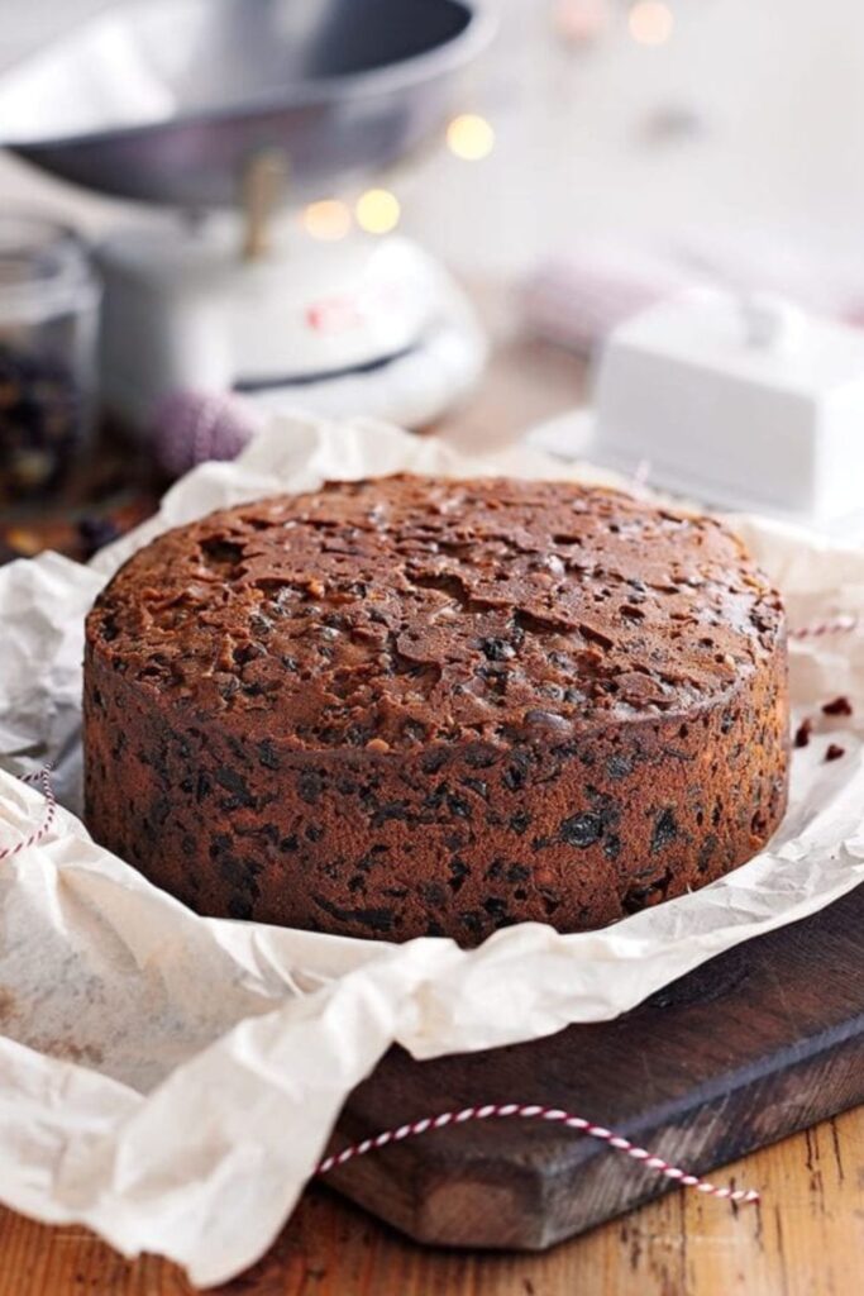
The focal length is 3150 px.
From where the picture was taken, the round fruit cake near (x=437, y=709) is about eighty-nine centimetres away.
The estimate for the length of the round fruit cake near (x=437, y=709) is twenty centimetres.
